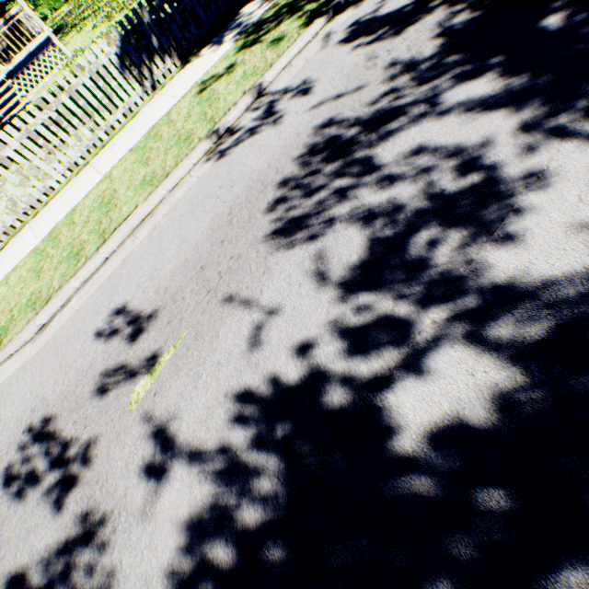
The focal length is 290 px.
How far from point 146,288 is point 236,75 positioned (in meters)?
4.47

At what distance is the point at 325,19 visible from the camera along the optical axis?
5238 millimetres

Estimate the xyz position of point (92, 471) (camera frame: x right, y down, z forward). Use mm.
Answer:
(-2014, 1766, 2936)

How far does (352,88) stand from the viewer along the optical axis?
13.5ft

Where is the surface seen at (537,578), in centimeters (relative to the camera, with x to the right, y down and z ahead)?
(127, 148, 154)

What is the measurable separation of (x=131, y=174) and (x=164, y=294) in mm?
3068

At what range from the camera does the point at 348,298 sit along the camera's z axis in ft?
8.80

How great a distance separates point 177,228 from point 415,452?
3946 millimetres

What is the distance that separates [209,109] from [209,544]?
618 centimetres

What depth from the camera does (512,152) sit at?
2.70 m

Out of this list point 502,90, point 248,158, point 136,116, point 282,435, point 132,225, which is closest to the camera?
point 282,435

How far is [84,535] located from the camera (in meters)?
2.66

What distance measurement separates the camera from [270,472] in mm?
2277

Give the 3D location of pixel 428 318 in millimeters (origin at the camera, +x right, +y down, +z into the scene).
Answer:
(1059, 193, 2330)

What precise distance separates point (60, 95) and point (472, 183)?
25.4ft

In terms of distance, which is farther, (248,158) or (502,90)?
(248,158)

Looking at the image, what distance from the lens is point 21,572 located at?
273 cm

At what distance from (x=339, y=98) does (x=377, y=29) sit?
5.04 ft

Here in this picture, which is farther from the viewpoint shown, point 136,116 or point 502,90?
point 136,116

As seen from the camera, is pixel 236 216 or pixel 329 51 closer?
pixel 236 216

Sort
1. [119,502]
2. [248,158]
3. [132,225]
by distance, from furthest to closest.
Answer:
1. [132,225]
2. [248,158]
3. [119,502]

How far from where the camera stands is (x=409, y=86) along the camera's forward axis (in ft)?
12.0

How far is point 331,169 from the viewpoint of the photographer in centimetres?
354
